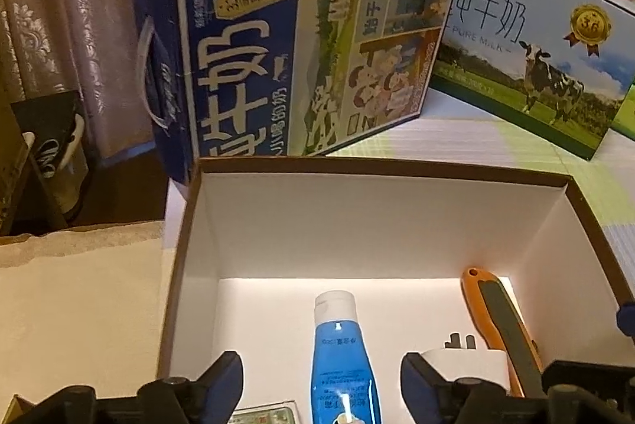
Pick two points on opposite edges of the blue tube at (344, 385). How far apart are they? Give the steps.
Actual size ≈ 4.1 cm
Opposite edges: (310, 389), (375, 383)
Apparent size = sqrt((375 - 310)^2 + (389 - 383)^2) = 65 px
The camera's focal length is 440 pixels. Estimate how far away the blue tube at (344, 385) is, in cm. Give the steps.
Distance = focal length * actual size / apparent size = 440 * 4.1 / 65 = 27.8 cm
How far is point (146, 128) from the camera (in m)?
1.45
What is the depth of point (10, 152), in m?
0.80
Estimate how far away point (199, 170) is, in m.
0.23
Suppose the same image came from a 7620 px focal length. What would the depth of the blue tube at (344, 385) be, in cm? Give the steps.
Distance = focal length * actual size / apparent size = 7620 * 4.1 / 65 = 480.6 cm
